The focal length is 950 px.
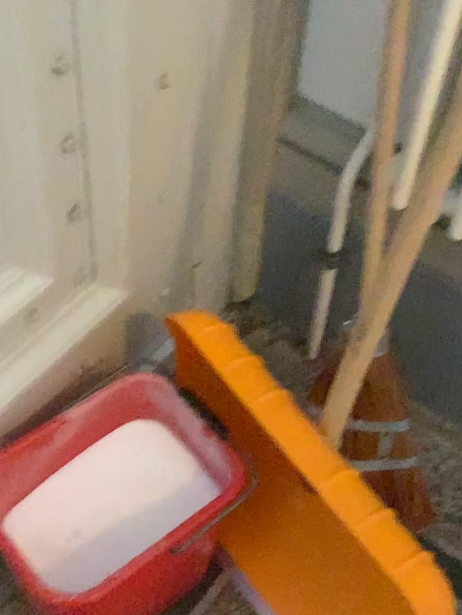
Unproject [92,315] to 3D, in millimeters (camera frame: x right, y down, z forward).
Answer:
(-184, 11, 1276)

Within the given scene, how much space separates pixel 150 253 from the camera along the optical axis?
1354mm

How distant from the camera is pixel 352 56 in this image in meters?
1.34

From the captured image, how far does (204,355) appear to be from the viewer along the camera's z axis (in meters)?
1.31

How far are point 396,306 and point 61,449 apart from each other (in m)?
0.58

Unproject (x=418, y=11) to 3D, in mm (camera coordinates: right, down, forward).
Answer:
(223, -352, 1114)

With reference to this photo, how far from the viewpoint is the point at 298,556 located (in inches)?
52.1

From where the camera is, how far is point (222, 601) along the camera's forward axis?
1366mm

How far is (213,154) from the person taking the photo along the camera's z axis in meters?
1.40

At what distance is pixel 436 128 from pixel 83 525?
0.68 m

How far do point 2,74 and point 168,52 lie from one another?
0.92 ft

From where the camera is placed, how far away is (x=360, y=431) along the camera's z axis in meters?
1.36

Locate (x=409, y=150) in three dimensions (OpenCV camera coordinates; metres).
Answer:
(0.21, -0.18, 1.09)

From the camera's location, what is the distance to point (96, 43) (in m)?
1.02

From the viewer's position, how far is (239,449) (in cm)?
133
